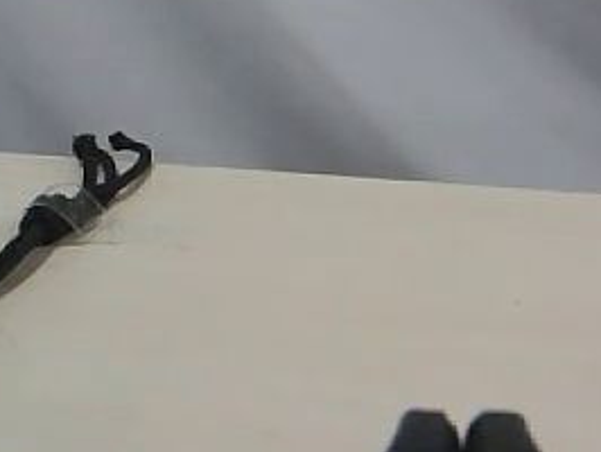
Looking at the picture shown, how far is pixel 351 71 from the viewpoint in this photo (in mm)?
986

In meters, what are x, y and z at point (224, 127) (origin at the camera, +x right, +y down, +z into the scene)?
(-0.069, -0.091, 1.039)

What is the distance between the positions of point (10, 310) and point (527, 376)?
0.263m

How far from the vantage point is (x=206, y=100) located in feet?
3.384

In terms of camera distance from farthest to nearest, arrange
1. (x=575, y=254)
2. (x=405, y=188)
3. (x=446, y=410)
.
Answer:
(x=405, y=188), (x=575, y=254), (x=446, y=410)

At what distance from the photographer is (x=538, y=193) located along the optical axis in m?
0.693

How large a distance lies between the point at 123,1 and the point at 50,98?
0.126 meters

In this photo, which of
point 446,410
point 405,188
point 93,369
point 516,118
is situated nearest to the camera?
point 446,410

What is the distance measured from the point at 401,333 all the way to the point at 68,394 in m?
0.156

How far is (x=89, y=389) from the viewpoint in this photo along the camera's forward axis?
517mm

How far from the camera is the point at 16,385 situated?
52.4 cm

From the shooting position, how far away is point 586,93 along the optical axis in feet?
3.103

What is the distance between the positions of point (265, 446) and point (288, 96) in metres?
0.578

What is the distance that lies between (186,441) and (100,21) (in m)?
0.621

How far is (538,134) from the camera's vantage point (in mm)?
973

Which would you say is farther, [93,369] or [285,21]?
[285,21]

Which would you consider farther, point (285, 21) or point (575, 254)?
point (285, 21)

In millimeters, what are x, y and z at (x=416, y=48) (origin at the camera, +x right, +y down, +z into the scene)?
(101, -155, 962)

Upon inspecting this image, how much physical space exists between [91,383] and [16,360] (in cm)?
4.4

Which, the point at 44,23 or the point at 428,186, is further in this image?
the point at 44,23

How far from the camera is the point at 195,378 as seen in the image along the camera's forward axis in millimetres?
522

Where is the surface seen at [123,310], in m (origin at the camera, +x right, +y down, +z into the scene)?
(-0.089, 0.043, 0.581)

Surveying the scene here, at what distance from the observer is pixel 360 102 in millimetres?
998
